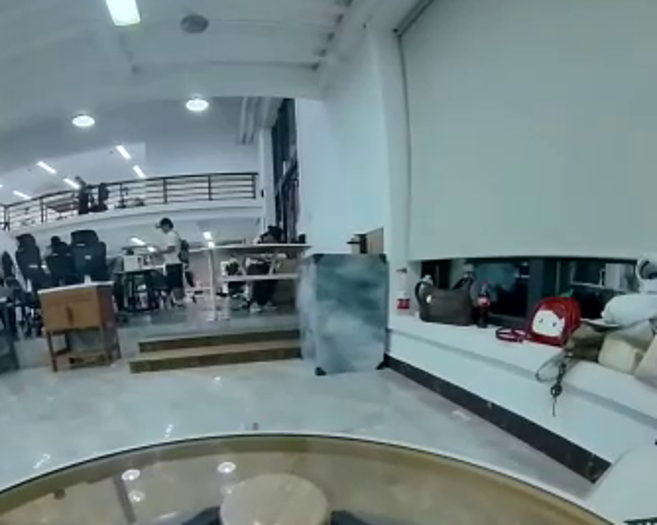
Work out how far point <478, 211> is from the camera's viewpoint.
Approximately 157.7 centimetres
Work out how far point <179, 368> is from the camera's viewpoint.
Approximately 195.4 centimetres
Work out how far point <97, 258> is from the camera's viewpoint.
Approximately 272.7 centimetres
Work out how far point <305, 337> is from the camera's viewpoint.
Approximately 212.1 centimetres
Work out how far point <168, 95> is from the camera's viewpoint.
Approximately 276.7 centimetres
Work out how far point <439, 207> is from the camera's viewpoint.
Approximately 185.2 centimetres
